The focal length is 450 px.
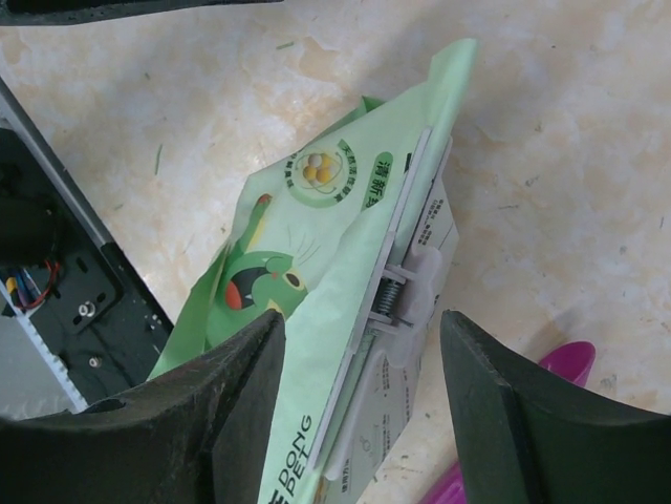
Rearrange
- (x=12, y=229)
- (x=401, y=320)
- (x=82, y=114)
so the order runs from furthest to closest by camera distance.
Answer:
(x=82, y=114) → (x=12, y=229) → (x=401, y=320)

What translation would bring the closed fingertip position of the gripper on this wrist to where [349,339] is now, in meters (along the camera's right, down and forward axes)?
(-0.004, 0.013, 0.032)

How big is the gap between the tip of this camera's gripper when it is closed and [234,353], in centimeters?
5.5

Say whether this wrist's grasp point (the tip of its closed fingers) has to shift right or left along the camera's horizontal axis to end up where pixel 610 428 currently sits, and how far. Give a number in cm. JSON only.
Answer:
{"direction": "right", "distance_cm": 1.8}

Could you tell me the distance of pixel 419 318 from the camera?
179 millimetres

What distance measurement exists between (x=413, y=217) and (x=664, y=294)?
230 mm

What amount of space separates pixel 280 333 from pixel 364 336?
0.050m

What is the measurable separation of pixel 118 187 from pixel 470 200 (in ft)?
1.018

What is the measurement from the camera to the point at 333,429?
0.186m

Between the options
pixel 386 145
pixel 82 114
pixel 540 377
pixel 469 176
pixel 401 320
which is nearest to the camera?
pixel 540 377

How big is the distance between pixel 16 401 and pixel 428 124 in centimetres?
50.0

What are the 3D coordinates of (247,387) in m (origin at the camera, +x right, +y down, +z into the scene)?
(-0.020, 0.031, 0.105)

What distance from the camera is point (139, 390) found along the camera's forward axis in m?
0.087

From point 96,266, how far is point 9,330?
131mm

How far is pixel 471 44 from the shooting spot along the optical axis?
176 millimetres

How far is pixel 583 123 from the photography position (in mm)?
301

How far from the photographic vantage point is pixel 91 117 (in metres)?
0.430

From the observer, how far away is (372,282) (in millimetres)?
174

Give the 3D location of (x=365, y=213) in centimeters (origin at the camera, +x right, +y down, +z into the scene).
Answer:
(1.4, -1.7, 20.0)

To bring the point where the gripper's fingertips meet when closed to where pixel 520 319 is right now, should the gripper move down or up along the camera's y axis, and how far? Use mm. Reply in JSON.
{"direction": "down", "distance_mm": 29}

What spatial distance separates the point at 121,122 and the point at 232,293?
25.0cm

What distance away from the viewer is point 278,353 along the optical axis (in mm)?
140

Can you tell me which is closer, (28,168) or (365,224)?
(365,224)

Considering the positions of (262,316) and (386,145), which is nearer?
(262,316)

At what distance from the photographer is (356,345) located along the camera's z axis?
0.179m

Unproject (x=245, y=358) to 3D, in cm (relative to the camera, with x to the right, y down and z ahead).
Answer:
(-2.0, 2.4, 10.6)

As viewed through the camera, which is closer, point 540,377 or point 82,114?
point 540,377
